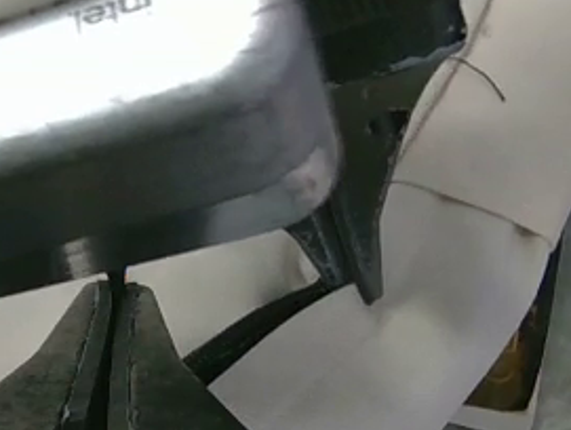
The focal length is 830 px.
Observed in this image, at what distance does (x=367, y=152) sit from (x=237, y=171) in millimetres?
100

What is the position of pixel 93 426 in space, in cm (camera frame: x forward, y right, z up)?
(8.7, -2.0, -2.3)

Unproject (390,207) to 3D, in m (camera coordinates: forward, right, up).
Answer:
(0.231, 0.027, 0.002)

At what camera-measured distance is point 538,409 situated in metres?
0.282

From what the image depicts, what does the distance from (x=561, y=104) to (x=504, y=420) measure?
0.102m

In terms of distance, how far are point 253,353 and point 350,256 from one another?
0.033 metres

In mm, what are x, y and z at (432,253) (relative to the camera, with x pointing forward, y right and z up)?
(227, 38, -10)

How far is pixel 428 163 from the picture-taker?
9.44 inches

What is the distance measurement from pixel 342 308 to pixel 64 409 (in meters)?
0.131

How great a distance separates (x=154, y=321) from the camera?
0.122 m

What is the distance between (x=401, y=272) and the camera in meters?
0.223

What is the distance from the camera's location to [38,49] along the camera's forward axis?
0.055 meters

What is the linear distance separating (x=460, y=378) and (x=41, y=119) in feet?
0.609

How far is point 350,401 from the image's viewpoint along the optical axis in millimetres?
211

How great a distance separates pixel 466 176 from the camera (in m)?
0.238

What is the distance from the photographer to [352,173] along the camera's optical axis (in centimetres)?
16.7

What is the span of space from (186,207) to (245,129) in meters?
0.014

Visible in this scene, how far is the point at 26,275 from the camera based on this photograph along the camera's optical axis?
76 mm
